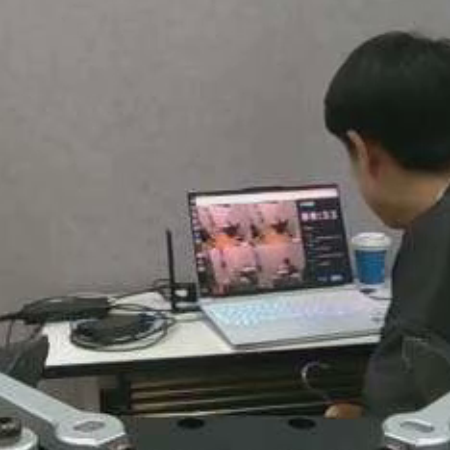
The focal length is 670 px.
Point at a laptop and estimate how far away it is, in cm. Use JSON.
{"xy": [274, 274], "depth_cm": 128.8}
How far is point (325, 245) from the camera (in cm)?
132.5
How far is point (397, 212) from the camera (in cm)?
80.5
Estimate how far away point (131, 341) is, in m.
1.12
